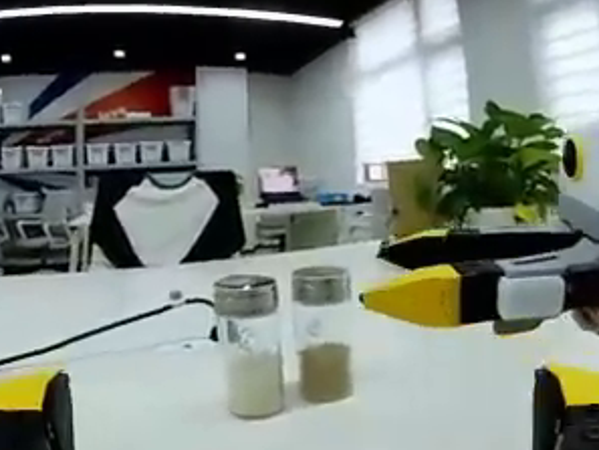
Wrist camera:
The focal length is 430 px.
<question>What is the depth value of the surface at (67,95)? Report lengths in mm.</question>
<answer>4637 mm</answer>
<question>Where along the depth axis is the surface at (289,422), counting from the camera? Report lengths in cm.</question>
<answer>33.9 cm</answer>
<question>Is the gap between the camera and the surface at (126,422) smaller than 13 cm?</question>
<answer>no</answer>
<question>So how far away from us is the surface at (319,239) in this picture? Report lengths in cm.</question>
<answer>333.3 cm</answer>
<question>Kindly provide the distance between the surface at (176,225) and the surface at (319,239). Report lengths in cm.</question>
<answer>219.7 cm</answer>
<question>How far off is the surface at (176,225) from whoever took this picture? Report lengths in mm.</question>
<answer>1200 mm</answer>
